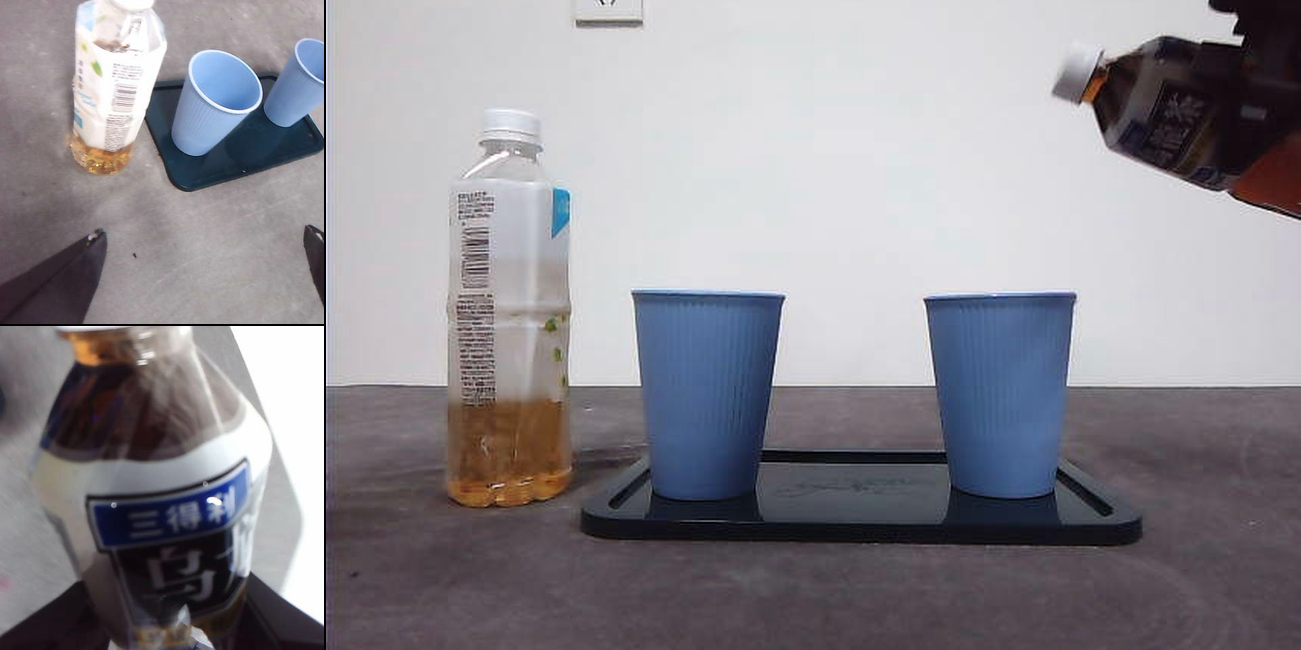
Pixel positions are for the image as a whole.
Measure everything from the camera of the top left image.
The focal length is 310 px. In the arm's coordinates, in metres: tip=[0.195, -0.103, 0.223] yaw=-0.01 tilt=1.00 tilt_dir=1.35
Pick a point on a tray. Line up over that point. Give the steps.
Tray: pixel (282, 144)
Going straight down, the gripper lands at: (138, 316)
Offset right in the image ≈ 0.180 m
Offset up in the image ≈ 0.233 m
Image right, in the arm's axes = (cos(yaw), sin(yaw)) = (cos(-0.01), sin(-0.01)) = (1.000, -0.010)
Image up, in the arm's axes = (-sin(yaw), cos(yaw)) = (0.010, 1.000)
Move = offset right × image right + offset up × image up = 0.180 × (1.000, -0.010) + 0.233 × (0.010, 1.000) = (0.182, 0.231) m
New position = tip + move = (0.195, -0.103) + (0.182, 0.231) = (0.377, 0.128) m
Distance to move = √(0.182² + 0.231²) = 0.294 m
Lined up before moving (within 0.02 m)? 0.294 ≥ 0.02, so no
